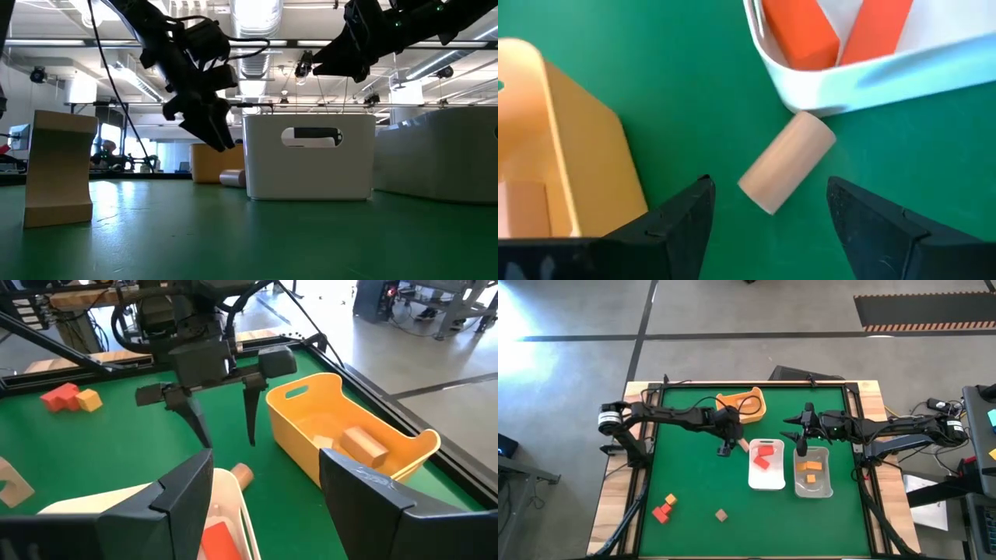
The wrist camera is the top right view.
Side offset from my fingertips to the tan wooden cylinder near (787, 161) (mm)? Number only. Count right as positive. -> 13
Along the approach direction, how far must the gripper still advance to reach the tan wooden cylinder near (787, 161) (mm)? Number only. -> 51
